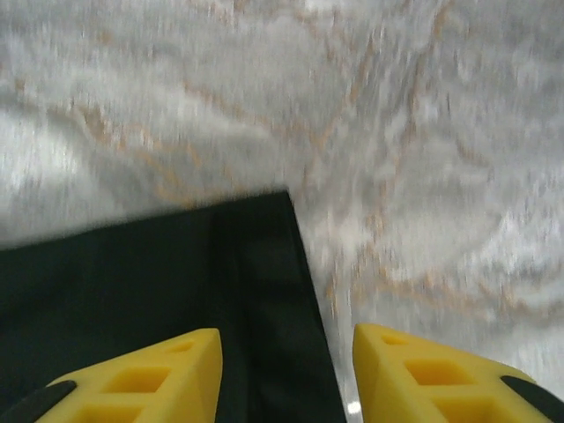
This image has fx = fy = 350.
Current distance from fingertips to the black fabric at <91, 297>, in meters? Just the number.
0.111
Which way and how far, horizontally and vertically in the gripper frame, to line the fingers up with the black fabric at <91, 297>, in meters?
left 0.090, then down 0.031
